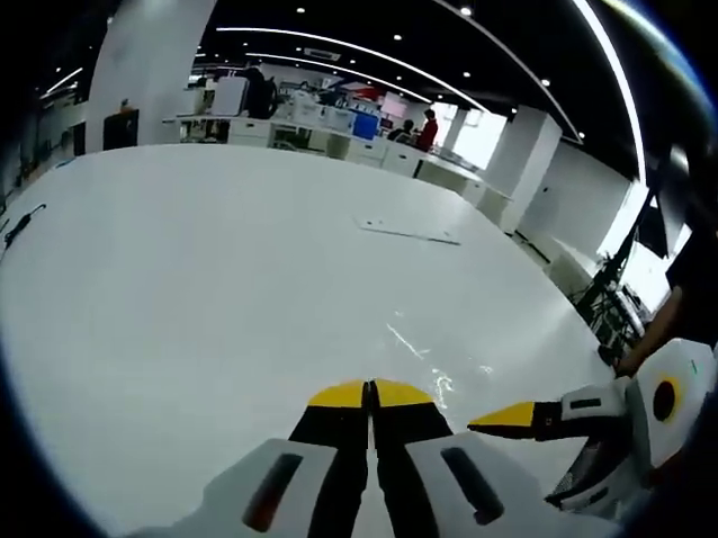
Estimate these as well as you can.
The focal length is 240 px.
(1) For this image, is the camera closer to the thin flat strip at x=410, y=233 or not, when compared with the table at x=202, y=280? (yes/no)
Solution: no
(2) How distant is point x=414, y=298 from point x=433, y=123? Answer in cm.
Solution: 459.3
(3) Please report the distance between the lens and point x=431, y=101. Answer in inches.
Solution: 229.9
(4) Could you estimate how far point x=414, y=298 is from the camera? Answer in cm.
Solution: 37.0
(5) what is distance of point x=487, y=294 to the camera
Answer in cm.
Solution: 45.4
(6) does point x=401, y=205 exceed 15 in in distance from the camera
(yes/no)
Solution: yes
